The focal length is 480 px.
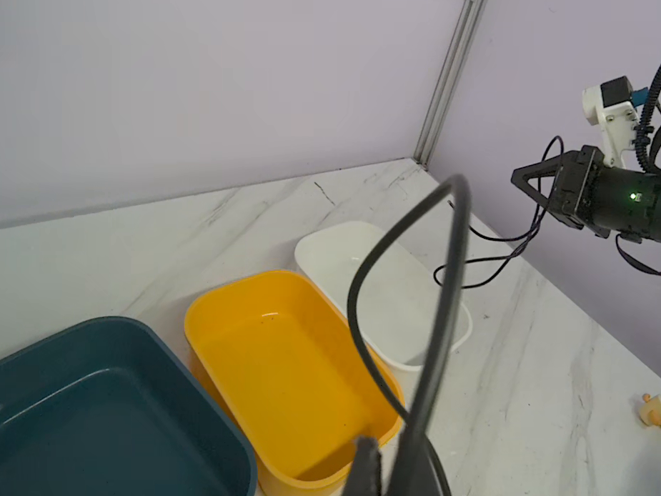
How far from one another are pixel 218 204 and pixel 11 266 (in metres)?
0.274

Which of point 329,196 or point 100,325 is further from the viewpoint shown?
point 329,196

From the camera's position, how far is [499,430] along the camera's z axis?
0.601 meters

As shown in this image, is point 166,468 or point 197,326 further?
point 197,326

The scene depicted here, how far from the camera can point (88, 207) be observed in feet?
2.496

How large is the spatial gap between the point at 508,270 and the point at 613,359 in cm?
21.2

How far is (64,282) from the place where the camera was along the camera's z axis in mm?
639

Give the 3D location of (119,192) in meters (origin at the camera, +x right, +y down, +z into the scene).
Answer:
(-0.312, -0.083, 0.773)

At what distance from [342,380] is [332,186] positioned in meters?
0.405

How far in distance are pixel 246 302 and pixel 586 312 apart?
2.122 feet

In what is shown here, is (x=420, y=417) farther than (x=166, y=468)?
No

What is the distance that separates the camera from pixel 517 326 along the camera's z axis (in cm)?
74.0

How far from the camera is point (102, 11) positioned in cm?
60.2

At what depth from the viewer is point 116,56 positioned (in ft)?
2.117

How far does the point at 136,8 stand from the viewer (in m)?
0.619

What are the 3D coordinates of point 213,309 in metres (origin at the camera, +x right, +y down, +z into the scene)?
(-0.131, 0.063, 0.592)

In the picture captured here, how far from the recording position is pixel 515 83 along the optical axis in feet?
2.923

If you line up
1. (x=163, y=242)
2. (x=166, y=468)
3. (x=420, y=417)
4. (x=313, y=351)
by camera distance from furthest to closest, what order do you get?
(x=163, y=242) > (x=313, y=351) > (x=166, y=468) > (x=420, y=417)

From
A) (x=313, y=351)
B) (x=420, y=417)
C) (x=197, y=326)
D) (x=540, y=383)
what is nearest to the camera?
(x=420, y=417)

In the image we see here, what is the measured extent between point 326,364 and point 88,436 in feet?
0.816

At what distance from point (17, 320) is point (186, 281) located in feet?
0.585

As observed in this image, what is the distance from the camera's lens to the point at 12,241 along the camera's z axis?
66.7 centimetres

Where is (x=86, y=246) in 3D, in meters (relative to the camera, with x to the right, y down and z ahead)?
(-0.315, -0.007, 0.687)
